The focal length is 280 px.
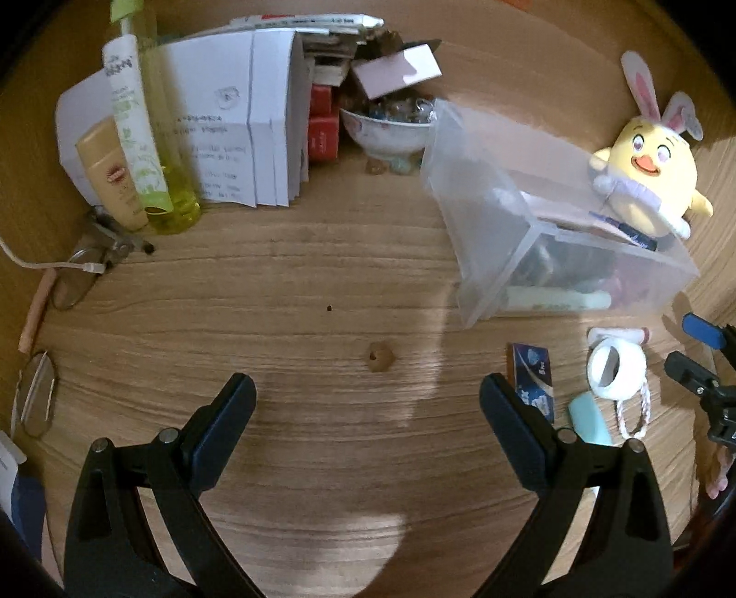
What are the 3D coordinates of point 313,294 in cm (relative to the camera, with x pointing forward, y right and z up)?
(15.9, -3.1, 0.2)

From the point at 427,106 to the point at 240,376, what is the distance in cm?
25.7

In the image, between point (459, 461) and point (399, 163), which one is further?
point (399, 163)

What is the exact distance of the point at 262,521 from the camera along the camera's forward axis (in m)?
0.09

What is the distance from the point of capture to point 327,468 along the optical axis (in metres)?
0.11

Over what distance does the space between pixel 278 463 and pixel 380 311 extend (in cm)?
9.5

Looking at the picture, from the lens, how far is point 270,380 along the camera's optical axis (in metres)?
0.13

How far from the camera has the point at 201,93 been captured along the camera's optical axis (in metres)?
0.12

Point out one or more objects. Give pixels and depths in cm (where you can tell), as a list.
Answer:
- white tape roll [618, 368]
- clear plastic bin [487, 257]
- cable [64, 265]
- small brown bead [379, 356]: 14.0 cm
- mint green tube [590, 421]: 10.9 cm
- blue packet [533, 375]: 13.1 cm

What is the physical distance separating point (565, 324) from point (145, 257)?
31.0cm

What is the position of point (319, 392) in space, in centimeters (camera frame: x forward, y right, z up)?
(12.7, -2.2, -4.5)

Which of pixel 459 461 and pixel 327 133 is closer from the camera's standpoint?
pixel 459 461

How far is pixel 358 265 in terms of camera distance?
0.572ft

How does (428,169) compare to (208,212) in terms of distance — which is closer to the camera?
(208,212)

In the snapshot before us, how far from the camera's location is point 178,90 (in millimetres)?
115

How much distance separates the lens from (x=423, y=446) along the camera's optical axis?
0.12m

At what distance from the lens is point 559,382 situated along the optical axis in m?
0.14

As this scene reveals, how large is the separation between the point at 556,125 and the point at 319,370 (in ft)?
1.38
